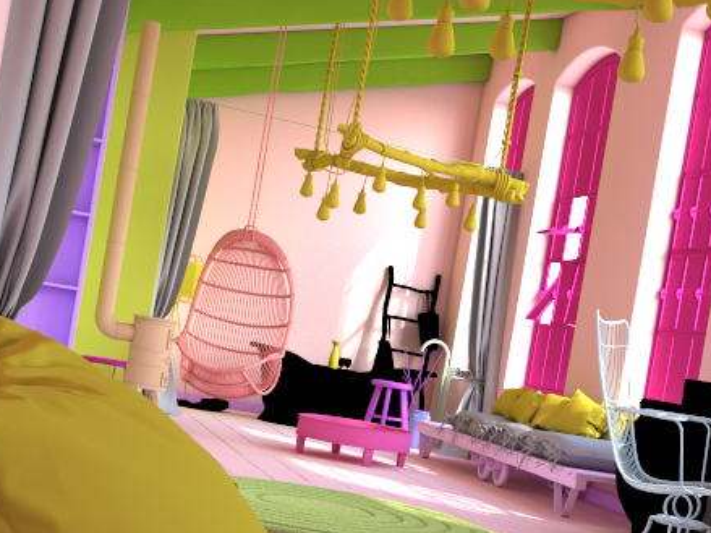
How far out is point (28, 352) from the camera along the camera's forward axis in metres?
1.91

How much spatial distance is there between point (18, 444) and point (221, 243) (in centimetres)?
984

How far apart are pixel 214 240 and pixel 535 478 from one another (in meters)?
4.63

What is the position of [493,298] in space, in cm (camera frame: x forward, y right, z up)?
(1340, 129, -31)

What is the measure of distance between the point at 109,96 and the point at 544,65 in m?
5.57

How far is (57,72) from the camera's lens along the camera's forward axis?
4.59 m

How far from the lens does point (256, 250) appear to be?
36.8ft

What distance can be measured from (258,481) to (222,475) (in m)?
5.96

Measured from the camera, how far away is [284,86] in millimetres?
14755

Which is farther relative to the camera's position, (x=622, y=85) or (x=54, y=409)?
(x=622, y=85)

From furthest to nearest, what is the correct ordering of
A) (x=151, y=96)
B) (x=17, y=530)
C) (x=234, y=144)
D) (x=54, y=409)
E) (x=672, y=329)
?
(x=234, y=144) → (x=151, y=96) → (x=672, y=329) → (x=54, y=409) → (x=17, y=530)

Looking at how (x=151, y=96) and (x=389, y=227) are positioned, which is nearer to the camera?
(x=151, y=96)

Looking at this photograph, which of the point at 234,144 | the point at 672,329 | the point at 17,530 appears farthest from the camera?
the point at 234,144

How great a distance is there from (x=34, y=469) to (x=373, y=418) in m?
12.5

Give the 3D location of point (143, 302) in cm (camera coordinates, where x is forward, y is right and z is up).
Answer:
(1134, -167, -29)

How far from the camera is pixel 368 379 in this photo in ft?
44.9

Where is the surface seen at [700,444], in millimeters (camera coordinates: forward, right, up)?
(8372, 2036, -1050)

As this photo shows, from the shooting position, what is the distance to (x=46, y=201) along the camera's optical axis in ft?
14.9

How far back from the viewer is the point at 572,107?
13212mm

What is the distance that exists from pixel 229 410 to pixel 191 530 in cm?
1303

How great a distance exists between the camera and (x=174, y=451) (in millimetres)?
1661

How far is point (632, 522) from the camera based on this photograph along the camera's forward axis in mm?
8598

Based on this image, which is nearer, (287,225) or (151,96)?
(151,96)
